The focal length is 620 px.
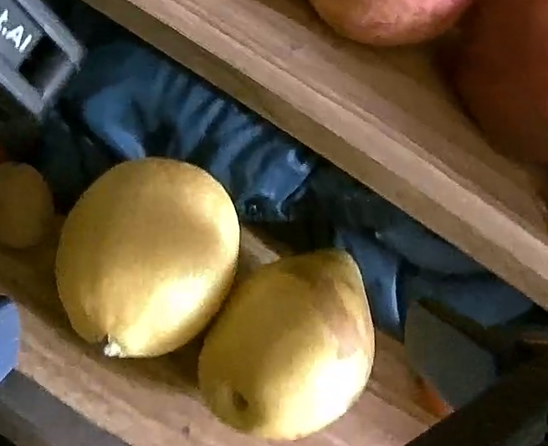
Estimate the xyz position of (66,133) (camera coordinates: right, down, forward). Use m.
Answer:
(-0.076, -0.032, 0.218)

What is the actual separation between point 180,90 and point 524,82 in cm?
12.0

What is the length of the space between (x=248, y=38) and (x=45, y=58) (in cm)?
10.4

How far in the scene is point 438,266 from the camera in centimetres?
22.9

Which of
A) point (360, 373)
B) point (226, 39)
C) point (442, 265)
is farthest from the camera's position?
point (442, 265)

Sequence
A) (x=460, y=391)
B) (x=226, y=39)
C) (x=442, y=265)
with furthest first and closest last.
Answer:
(x=442, y=265) > (x=226, y=39) > (x=460, y=391)

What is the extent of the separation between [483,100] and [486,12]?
32 mm

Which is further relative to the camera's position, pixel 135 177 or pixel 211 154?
pixel 211 154

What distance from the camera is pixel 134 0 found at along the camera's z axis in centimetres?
19.7

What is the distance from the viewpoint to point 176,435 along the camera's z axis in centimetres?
19.2

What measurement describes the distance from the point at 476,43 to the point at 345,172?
0.224ft

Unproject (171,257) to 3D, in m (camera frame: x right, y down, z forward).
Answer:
(-0.028, 0.010, 0.171)

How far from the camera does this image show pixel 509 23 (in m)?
0.20

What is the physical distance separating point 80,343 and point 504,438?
0.511ft

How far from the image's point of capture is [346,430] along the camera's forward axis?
21.6 centimetres

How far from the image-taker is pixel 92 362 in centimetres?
19.4

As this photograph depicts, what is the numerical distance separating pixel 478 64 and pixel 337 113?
5.8 centimetres

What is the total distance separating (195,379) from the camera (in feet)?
0.67

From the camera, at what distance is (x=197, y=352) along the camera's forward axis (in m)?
0.21

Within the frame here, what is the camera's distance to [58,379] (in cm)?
18.7

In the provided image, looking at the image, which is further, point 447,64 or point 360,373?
point 447,64

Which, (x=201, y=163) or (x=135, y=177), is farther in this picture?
(x=201, y=163)

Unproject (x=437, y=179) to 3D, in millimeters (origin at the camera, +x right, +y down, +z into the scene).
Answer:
(55, -14, 204)
